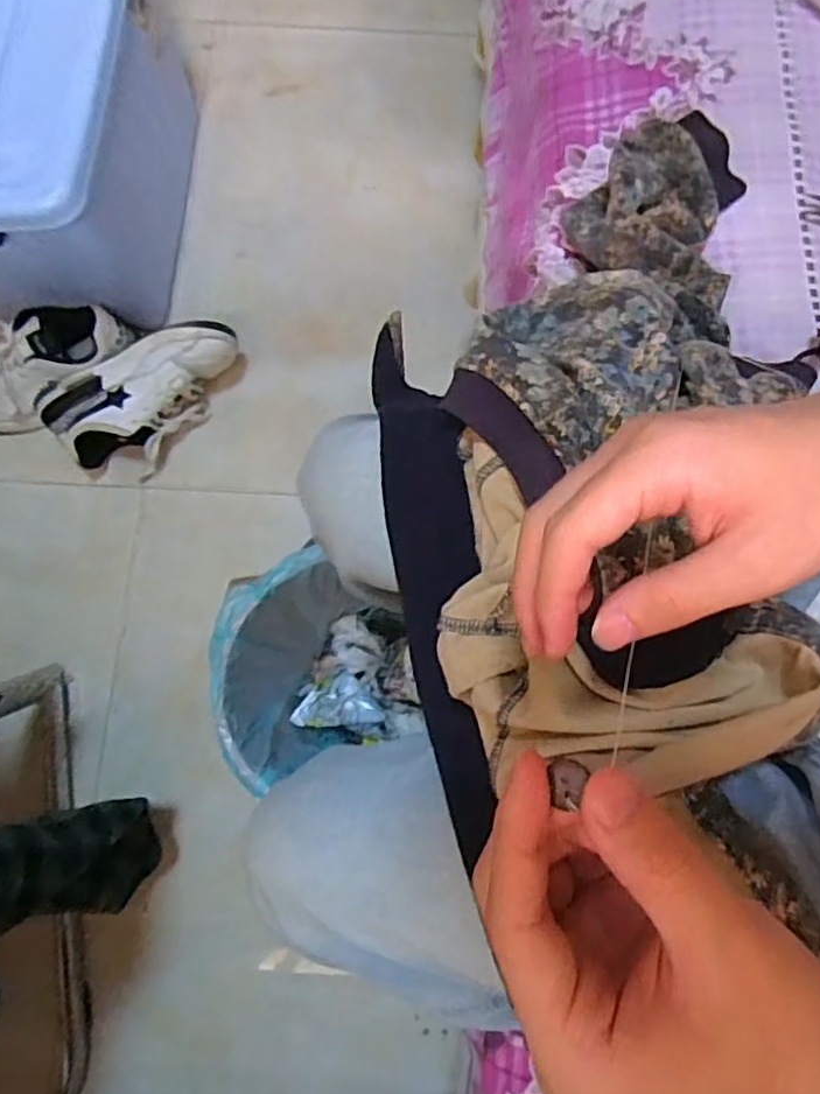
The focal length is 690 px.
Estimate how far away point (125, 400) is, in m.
0.89
